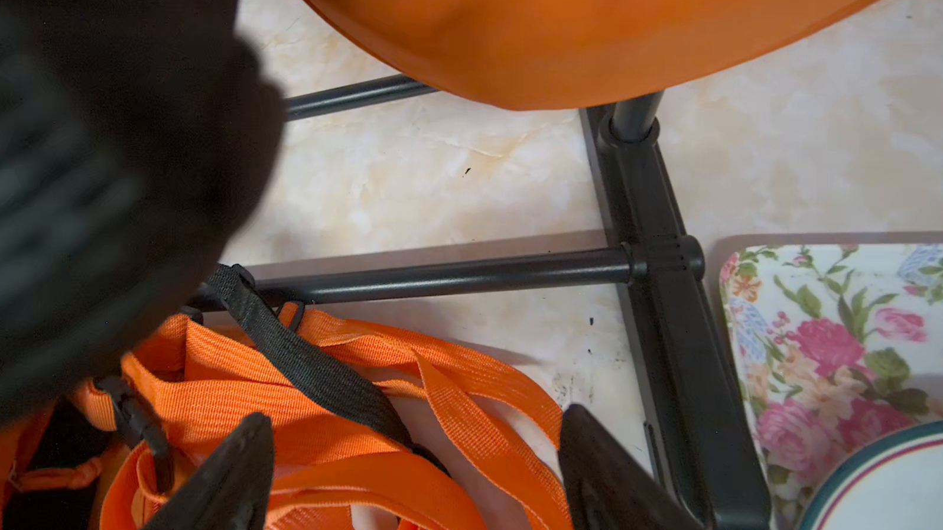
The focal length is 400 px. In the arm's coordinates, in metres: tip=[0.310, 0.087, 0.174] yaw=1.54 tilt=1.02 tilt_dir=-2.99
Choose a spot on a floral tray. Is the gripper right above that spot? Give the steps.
Floral tray: pixel (861, 327)
Going straight down, the gripper lands at: (498, 447)
Offset right in the image ≈ 0.189 m
Offset up in the image ≈ 0.052 m
Image right, in the arm's axes = (cos(yaw), sin(yaw)) = (cos(1.54), sin(1.54)) = (0.031, 1.000)
Image up, in the arm's axes = (-sin(yaw), cos(yaw)) = (-1.000, 0.031)
Move = offset right * image right + offset up * image up = 0.189 * (0.031, 1.000) + 0.052 * (-1.000, 0.031) = (-0.046, 0.191) m
Target = tip + move = (0.310, 0.087) + (-0.046, 0.191) = (0.264, 0.278) m
Distance to move = sqrt((-0.046)^2 + 0.191^2) = 0.196 m
Lined up (within 0.02 m)? 0.196 >= 0.02, so no
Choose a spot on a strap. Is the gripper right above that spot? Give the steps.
Strap: pixel (333, 386)
Going straight down, the gripper lands at: (498, 447)
Offset right in the image ≈ -0.091 m
Offset up in the image ≈ 0.027 m
Image right, in the arm's axes = (cos(yaw), sin(yaw)) = (cos(1.54), sin(1.54)) = (0.031, 1.000)
Image up, in the arm's axes = (-sin(yaw), cos(yaw)) = (-1.000, 0.031)
Move = offset right * image right + offset up * image up = -0.091 * (0.031, 1.000) + 0.027 * (-1.000, 0.031) = (-0.030, -0.090) m
Target = tip + move = (0.310, 0.087) + (-0.030, -0.090) = (0.280, -0.003) m
Distance to move = sqrt((-0.030)^2 + (-0.090)^2) = 0.095 m
Lined up (within 0.02 m)? 0.095 >= 0.02, so no
